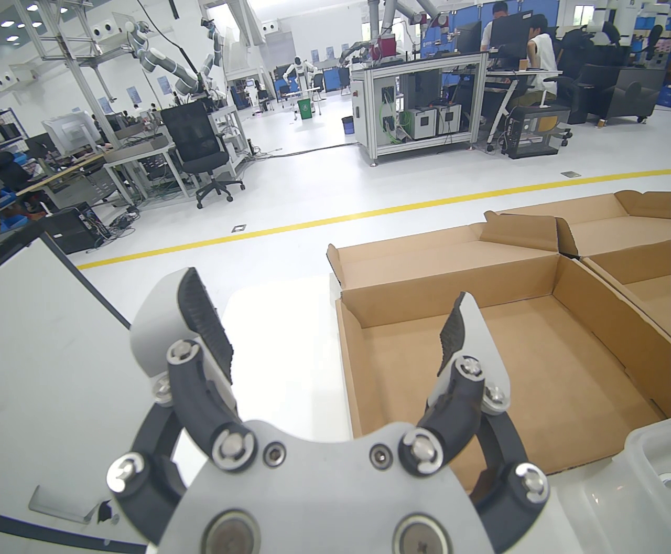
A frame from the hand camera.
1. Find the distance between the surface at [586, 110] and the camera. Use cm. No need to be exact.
275
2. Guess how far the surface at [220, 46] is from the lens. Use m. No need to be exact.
3.34
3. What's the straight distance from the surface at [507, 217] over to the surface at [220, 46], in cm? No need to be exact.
467
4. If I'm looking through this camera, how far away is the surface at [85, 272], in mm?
2162
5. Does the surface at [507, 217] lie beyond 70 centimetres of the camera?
No
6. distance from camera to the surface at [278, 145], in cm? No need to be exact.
419
